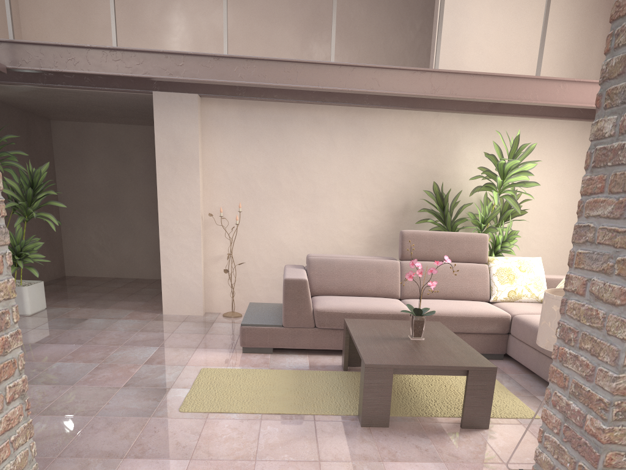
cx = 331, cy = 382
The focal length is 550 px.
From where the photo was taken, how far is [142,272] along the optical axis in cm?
795

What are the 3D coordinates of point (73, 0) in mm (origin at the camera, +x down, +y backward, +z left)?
(-4422, -6406, 2984)

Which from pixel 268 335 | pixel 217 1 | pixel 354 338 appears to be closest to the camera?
pixel 354 338

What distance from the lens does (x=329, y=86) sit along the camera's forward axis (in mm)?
4592

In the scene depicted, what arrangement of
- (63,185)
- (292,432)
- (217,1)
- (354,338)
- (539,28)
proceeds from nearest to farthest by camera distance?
(292,432)
(354,338)
(539,28)
(217,1)
(63,185)

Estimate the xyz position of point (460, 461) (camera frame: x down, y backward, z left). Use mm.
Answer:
(366, -2607, -606)

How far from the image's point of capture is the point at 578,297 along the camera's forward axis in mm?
1773

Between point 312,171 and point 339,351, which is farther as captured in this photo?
point 312,171

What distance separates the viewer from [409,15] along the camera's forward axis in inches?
263

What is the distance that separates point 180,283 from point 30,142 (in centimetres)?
315

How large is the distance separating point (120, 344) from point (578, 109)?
4833 millimetres

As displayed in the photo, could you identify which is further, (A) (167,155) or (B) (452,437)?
(A) (167,155)

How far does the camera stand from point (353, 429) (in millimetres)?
2922

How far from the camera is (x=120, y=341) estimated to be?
4452 mm

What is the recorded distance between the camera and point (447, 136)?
5.43 m

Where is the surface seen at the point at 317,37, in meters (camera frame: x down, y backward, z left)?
(-4.17, -6.69, 0.17)

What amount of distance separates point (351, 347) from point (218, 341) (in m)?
1.24

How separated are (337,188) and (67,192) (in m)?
4.25

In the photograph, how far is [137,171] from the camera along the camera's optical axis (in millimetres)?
7546

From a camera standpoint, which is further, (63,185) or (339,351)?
(63,185)

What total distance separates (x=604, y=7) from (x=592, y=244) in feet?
16.7

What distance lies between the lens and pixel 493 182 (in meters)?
5.60

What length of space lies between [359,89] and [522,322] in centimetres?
235
